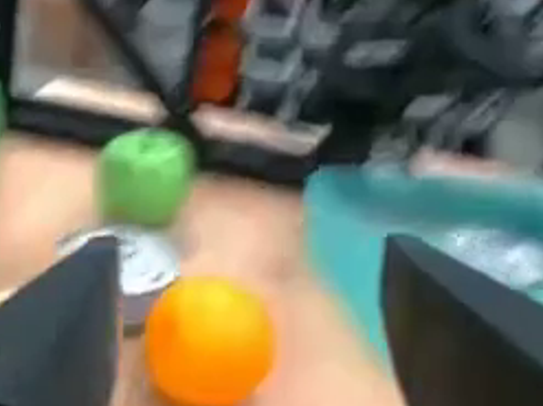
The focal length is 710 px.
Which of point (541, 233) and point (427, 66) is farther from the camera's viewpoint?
point (541, 233)

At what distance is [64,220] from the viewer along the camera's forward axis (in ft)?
1.888

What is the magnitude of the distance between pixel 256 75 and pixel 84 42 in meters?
1.268

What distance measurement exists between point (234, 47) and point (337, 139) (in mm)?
2072

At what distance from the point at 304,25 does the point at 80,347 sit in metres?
2.294

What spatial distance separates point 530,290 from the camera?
563 millimetres

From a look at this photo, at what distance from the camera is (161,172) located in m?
0.561

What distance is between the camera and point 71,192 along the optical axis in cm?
62.0

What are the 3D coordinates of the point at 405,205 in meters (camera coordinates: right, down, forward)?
(0.115, 0.001, 0.649)

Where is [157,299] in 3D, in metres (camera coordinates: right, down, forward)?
(-0.075, 0.062, 0.463)

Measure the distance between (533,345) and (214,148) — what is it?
63.6 centimetres

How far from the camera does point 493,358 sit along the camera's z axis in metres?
0.079

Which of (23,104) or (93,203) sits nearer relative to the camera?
(93,203)

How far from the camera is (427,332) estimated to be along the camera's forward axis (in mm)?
93

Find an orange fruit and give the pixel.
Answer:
(207, 345)

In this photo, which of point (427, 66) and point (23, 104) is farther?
point (23, 104)

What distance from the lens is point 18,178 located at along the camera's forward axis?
0.620m

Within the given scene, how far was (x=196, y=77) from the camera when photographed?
2.770 meters
